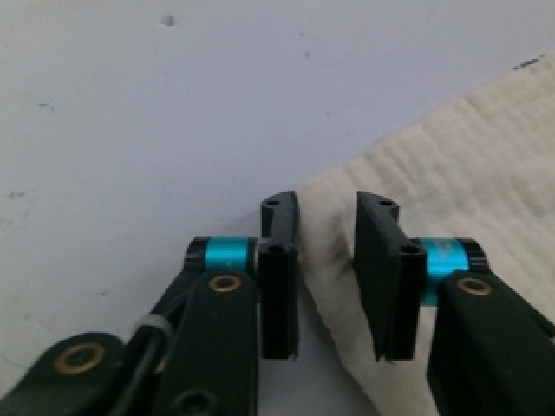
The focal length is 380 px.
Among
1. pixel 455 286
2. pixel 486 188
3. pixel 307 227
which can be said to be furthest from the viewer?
pixel 486 188

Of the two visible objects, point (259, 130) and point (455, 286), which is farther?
point (259, 130)

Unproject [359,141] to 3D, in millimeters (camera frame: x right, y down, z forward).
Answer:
(29, -24, 133)

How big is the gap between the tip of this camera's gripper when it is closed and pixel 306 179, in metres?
0.02

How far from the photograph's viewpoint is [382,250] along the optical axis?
3.02 inches

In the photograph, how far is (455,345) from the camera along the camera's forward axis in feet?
0.21

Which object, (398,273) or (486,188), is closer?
(398,273)

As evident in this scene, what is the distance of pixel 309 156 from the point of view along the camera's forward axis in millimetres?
129

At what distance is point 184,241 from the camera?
113mm

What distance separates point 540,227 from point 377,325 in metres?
0.08

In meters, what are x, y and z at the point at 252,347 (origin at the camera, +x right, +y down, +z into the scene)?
(-0.004, 0.021, 0.055)

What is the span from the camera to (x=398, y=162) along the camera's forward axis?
0.418ft

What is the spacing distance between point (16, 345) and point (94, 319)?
1.9 centimetres

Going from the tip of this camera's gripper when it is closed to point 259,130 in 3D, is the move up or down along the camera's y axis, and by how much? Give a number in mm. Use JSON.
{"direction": "up", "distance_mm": 34}

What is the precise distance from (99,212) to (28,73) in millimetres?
69

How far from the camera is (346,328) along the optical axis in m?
0.09

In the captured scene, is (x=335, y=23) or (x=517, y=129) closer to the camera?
(x=517, y=129)

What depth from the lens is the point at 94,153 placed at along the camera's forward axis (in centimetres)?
12.6

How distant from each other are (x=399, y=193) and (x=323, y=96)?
5.2 centimetres

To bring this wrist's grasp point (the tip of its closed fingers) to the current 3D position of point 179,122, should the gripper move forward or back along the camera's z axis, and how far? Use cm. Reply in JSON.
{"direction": "forward", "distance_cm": 2.2}

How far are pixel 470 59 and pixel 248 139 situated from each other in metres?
0.10

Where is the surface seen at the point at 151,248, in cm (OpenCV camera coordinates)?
(-3.7, 1.2, 11.2)

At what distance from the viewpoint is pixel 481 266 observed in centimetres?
7.5

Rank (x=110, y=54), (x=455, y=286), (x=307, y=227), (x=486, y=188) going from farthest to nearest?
(x=110, y=54) → (x=486, y=188) → (x=307, y=227) → (x=455, y=286)

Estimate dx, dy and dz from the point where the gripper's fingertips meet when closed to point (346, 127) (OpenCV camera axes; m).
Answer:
(0.011, -0.036, 0.024)

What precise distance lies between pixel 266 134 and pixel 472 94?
0.09 m

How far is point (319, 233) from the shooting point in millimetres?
98
